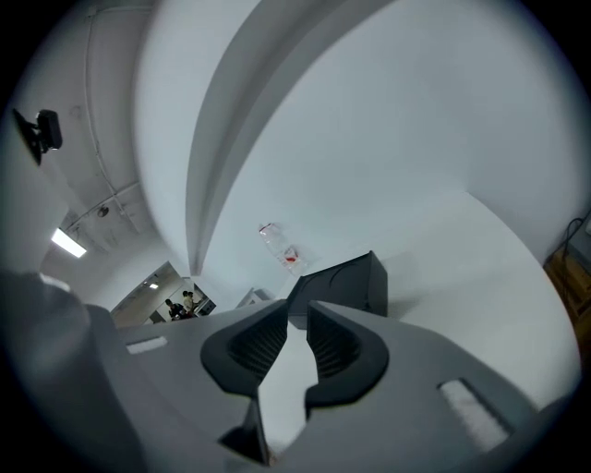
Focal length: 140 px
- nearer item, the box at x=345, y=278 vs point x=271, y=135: the box at x=345, y=278
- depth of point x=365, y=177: 364 mm
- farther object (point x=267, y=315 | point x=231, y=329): point x=267, y=315
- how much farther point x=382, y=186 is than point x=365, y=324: 289 mm
